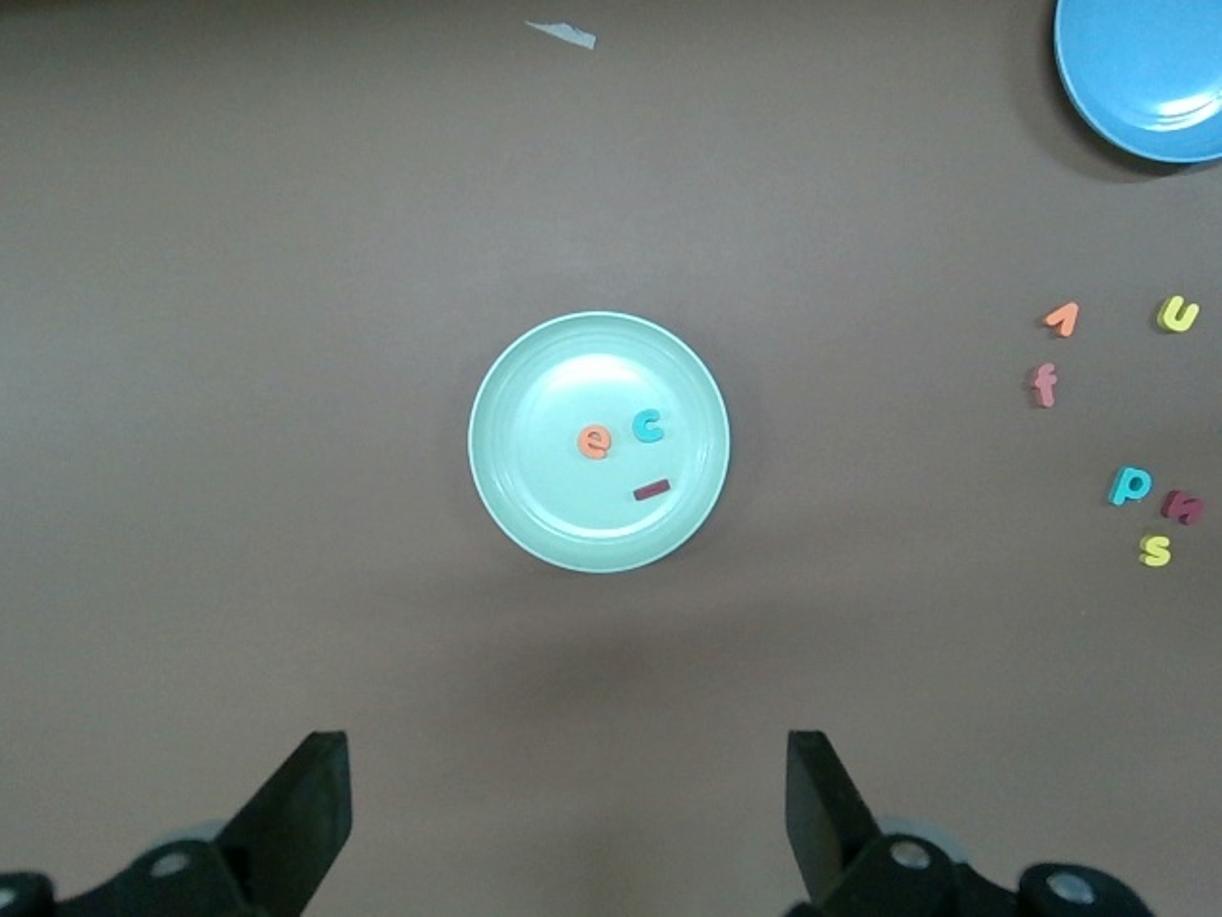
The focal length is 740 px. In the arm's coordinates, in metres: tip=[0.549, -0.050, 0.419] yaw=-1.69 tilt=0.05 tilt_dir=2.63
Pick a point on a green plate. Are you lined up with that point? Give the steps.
Green plate: pixel (604, 497)
Spot straight below the gripper: (614, 474)
Offset right in the image ≈ -0.009 m
Offset up in the image ≈ -0.017 m
Image right, in the arm's axes = (cos(yaw), sin(yaw)) = (cos(-1.69), sin(-1.69)) = (-0.119, -0.993)
Image up, in the arm's axes = (-sin(yaw), cos(yaw)) = (0.993, -0.119)
Move = offset right * image right + offset up * image up = -0.009 * (-0.119, -0.993) + (-0.017) * (0.993, -0.119) = (-0.016, 0.011) m
Target = tip + move = (0.549, -0.050) + (-0.016, 0.011) = (0.533, -0.039) m
Length of the move = sqrt((-0.016)^2 + 0.011^2) = 0.019 m
Lined up (within 0.02 m)? 0.019 < 0.02, so yes
